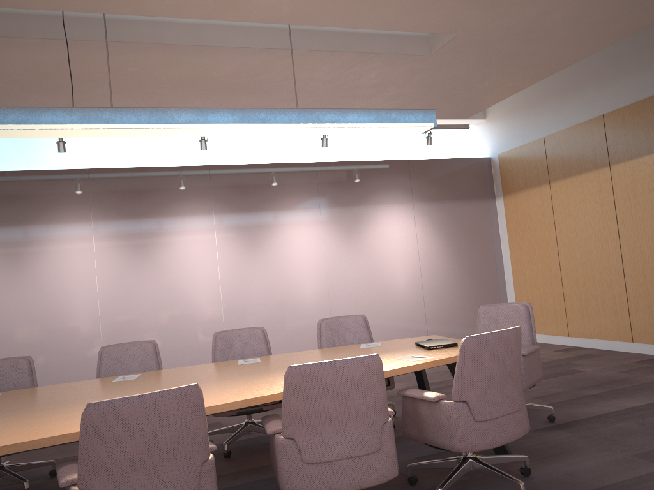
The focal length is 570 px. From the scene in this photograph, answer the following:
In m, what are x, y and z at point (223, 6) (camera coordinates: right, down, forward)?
(-0.65, -1.50, 3.55)

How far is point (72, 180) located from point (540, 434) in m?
6.12

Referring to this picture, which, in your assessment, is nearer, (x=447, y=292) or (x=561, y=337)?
(x=561, y=337)

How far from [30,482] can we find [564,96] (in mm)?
7627

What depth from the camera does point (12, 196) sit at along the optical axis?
22.9 feet

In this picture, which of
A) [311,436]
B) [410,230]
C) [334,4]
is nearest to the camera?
[311,436]

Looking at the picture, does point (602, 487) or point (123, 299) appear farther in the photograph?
point (123, 299)

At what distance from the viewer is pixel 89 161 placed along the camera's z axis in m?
7.63

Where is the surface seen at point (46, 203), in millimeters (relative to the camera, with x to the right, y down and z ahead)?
(-3516, -517, 7110)

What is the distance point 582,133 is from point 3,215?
7492mm

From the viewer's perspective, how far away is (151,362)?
4.81m

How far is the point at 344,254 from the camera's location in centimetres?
841

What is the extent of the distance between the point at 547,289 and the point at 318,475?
6.67 m

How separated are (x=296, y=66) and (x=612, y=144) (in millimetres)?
4578

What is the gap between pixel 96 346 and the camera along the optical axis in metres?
7.16

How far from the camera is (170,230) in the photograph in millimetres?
7593

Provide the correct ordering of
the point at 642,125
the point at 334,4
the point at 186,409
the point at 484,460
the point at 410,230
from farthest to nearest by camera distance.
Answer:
the point at 410,230, the point at 642,125, the point at 334,4, the point at 484,460, the point at 186,409

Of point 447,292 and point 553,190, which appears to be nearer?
point 553,190

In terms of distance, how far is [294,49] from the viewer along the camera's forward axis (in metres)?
4.34

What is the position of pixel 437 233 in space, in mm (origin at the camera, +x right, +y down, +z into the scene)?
(1746, -177, 8978)

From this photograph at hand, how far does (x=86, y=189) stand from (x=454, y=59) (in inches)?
193

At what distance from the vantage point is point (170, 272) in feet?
24.8

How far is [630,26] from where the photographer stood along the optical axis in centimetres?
456
